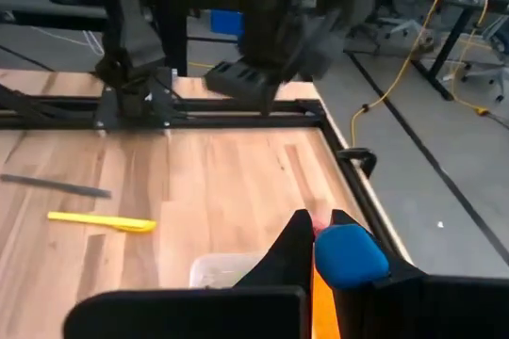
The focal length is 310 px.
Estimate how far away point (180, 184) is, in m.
0.48
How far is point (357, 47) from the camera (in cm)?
328.6
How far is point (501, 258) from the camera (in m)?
1.66
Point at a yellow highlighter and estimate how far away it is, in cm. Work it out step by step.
Location: (126, 224)
Edge pixels: (48, 216), (154, 227)
Apparent span = √((154 - 48)² + (227 - 216)²) = 107 px
Real span ≈ 13.4 cm
Depth = focal length × real span / apparent span = 310 × 13.4 / 107 = 38.8 cm
